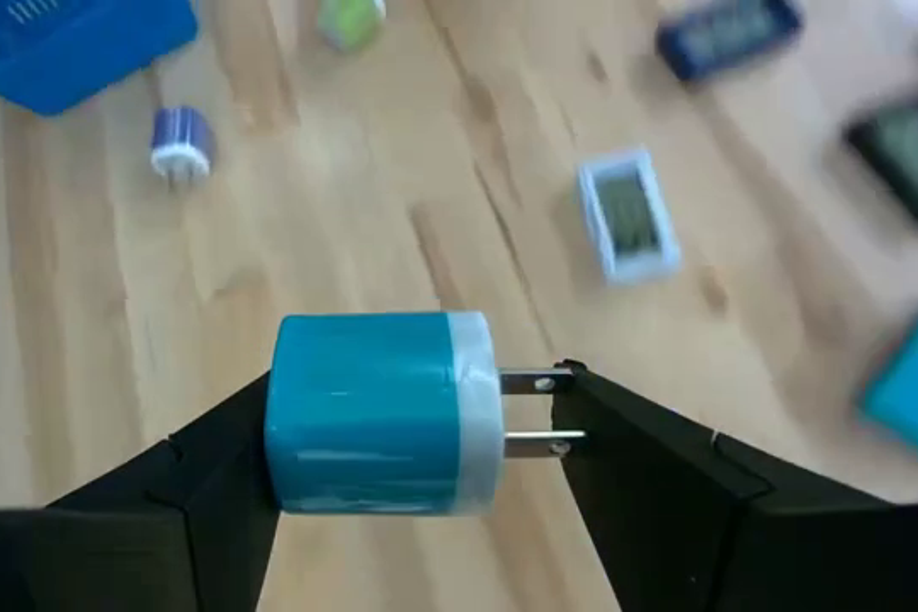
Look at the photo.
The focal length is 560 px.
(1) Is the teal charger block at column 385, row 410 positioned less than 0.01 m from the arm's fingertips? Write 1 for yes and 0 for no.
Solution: 0
